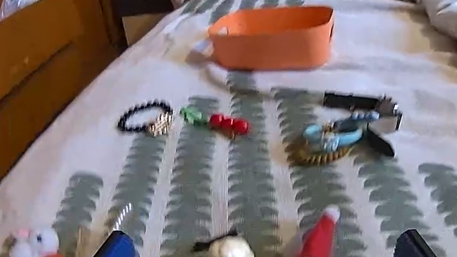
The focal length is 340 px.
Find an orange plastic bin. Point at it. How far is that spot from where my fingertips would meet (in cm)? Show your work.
Where the fingertips would meet: at (267, 233), depth ≈ 12.9 cm
Orange plastic bin: at (265, 38), depth ≈ 48.1 cm
Forward = object depth − fingertip depth = 48.1 − 12.9 = 35.2 cm
Right of the fingertips ≈ 0.0 cm
Down from the fingertips ≈ -18.7 cm
Total distance = √(forward² + right² + down²) = √(35.2² + 0.0² + (-18.7)²) = 39.9 cm
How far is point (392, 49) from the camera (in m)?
0.566
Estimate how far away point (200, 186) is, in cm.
33.4
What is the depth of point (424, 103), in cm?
41.0
